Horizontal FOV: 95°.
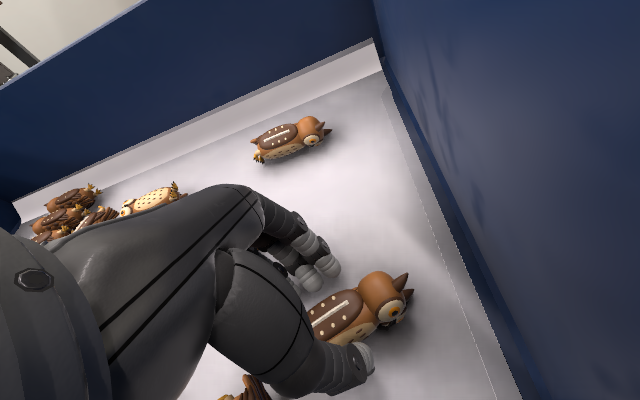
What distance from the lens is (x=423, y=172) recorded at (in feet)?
0.64

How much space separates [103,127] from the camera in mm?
334

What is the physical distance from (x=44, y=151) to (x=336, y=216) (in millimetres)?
383

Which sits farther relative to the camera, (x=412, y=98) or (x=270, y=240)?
(x=412, y=98)

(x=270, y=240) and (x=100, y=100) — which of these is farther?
(x=100, y=100)

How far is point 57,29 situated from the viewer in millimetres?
1673

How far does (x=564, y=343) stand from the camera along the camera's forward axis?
0.08 meters

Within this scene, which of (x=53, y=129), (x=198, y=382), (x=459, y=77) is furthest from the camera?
(x=53, y=129)

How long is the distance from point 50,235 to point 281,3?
1.066 ft

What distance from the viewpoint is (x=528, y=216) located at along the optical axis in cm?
7.9

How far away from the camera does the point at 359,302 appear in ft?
0.44

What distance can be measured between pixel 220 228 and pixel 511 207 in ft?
0.28

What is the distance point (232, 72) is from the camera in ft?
0.97

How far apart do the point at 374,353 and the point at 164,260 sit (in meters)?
0.12

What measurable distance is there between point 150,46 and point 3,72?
125.9cm

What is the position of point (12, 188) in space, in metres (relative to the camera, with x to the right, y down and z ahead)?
(-0.414, -0.015, 0.395)

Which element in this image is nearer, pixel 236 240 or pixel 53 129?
pixel 236 240

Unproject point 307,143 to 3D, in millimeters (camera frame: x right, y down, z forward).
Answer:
(-10, -47, 242)

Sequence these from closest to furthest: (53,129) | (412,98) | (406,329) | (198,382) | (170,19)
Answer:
(406,329)
(198,382)
(412,98)
(170,19)
(53,129)

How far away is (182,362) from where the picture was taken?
2.27 inches

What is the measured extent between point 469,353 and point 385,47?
0.25 m

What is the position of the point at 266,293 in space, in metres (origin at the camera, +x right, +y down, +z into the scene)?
(-0.014, 0.024, 0.076)

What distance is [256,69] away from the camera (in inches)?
11.65
